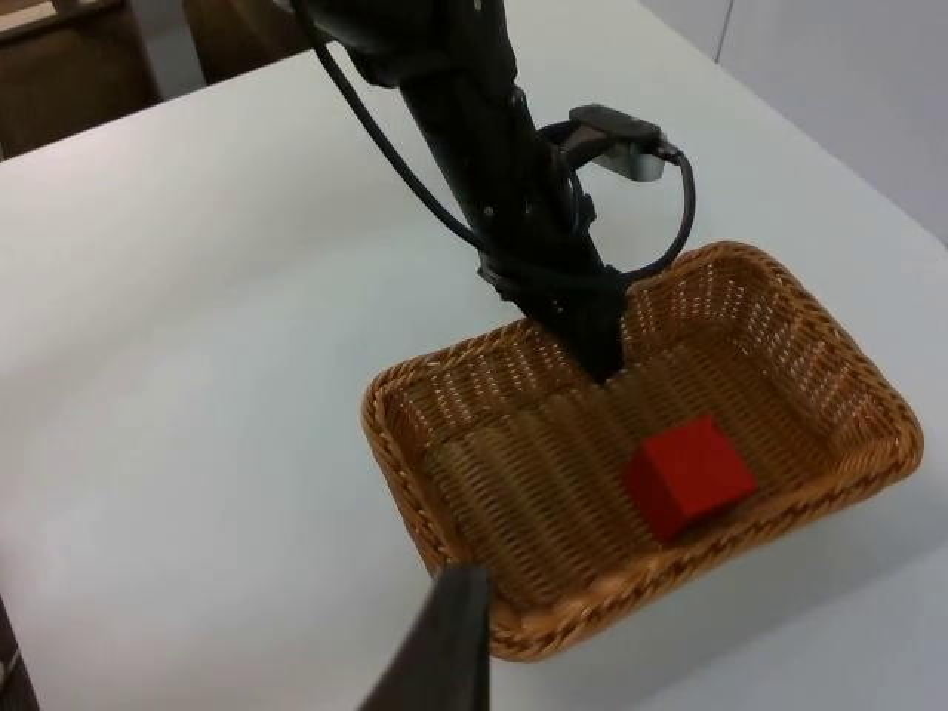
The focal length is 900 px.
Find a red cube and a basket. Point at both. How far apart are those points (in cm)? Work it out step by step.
Red cube: at (686, 476), depth ~ 50.4 cm
Basket: at (533, 628), depth ~ 47.1 cm
Gap across the image ~ 11.6 cm
Depth gap = 50.4 - 47.1 = 3.3 cm
Distance = sqrt(gap across the image**2 + depth gap**2) = sqrt(11.6**2 + 3.3**2) = 12.1 cm
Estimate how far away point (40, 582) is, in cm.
53.4
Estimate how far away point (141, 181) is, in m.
0.73
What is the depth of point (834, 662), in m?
0.51
